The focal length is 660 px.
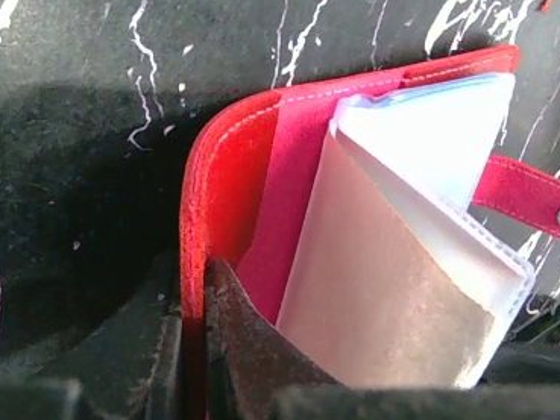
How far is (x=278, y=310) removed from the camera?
0.179m

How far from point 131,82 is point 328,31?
0.051 metres

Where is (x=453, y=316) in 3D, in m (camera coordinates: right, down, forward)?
(0.031, 0.019, 0.126)

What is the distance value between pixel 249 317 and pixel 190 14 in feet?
0.181

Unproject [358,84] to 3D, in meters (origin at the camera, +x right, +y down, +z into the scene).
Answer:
(0.018, -0.030, 0.158)

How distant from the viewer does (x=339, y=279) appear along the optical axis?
0.155 m

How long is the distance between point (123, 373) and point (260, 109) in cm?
7.3

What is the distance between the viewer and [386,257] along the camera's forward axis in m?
0.140

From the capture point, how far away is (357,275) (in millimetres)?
150

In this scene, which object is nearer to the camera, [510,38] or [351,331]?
[351,331]

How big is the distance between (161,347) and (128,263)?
5.4 cm

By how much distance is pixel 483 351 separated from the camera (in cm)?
12.3

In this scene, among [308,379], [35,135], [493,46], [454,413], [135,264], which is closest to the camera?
[454,413]

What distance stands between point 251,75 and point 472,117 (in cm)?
8.0

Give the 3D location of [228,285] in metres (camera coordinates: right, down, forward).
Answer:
(-0.010, 0.014, 0.119)

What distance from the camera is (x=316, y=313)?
0.542ft

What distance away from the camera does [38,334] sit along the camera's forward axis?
13.4 centimetres

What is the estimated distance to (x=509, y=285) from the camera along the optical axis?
0.119 m

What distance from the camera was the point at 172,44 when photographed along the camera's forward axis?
0.386 ft

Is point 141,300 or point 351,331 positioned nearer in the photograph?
point 141,300

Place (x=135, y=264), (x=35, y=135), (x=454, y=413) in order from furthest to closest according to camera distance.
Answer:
(x=135, y=264), (x=35, y=135), (x=454, y=413)

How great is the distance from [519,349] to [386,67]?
82 mm

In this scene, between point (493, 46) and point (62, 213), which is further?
point (493, 46)
